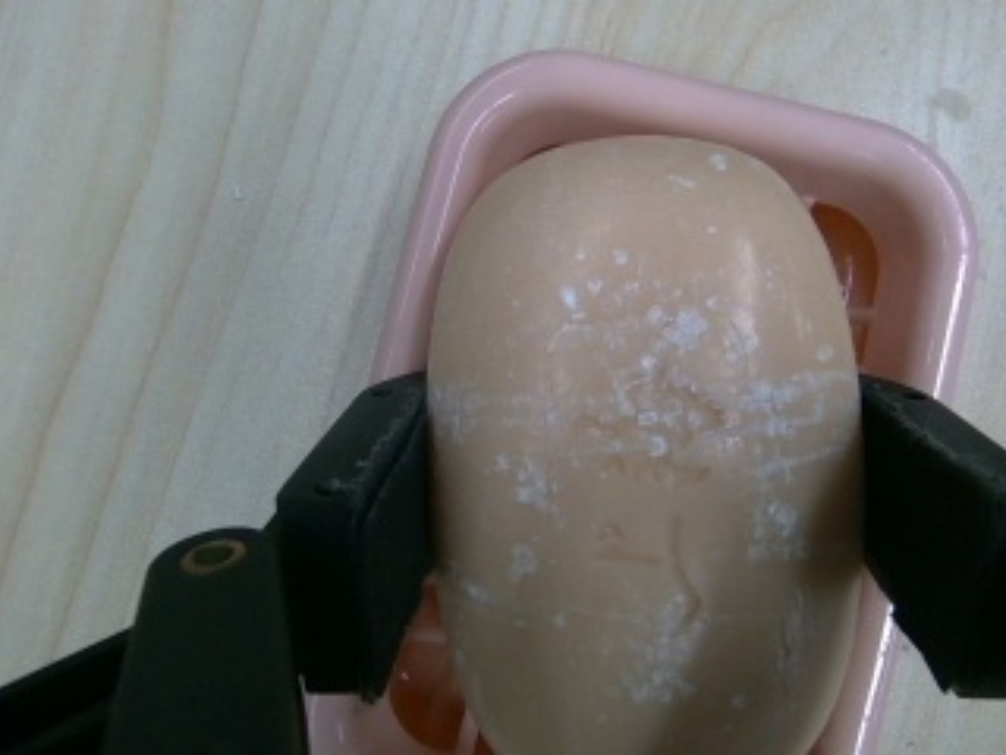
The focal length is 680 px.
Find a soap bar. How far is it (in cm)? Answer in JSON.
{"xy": [646, 404], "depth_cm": 7.3}
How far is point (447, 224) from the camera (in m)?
0.104
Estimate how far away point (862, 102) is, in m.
0.136
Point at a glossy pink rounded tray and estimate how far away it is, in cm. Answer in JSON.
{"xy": [551, 99], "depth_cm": 10.6}
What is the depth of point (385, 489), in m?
0.071
